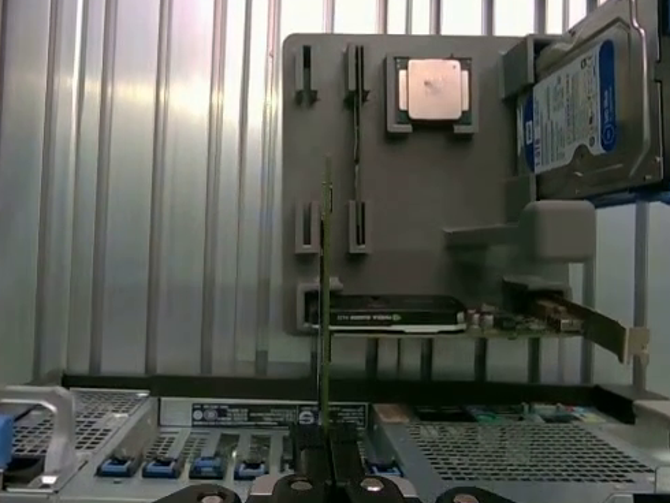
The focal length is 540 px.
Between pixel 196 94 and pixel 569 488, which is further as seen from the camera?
pixel 196 94

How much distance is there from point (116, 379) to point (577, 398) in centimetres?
32.4

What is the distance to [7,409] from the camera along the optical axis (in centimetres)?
24.5

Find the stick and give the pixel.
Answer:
[326, 316]

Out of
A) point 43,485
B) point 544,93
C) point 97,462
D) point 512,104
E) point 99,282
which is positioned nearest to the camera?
point 43,485

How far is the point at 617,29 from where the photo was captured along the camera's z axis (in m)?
0.279

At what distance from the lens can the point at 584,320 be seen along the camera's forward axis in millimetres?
320

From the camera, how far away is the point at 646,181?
26.1 centimetres

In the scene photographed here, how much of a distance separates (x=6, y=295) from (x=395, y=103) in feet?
1.014

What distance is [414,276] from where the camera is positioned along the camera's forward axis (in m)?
0.389

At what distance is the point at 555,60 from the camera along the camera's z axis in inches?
13.33

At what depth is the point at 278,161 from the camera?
15.30 inches

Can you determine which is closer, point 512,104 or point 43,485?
point 43,485

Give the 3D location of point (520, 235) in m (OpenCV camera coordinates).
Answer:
(0.092, -0.008, 0.275)

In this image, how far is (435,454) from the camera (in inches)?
11.18

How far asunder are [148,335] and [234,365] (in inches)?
2.57

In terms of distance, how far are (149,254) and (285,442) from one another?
0.160 meters

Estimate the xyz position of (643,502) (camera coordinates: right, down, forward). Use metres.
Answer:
(0.138, 0.112, 0.251)
